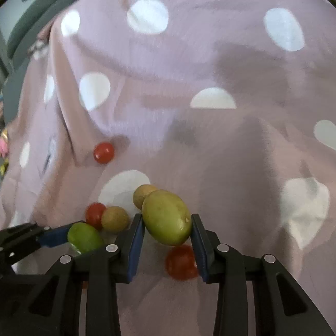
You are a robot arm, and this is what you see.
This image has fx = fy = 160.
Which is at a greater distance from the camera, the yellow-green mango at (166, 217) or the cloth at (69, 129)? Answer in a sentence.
My answer is the cloth.
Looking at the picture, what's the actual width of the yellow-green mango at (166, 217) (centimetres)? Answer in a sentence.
I'd put it at 3cm.
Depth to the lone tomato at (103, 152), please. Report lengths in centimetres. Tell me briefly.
21cm or so.
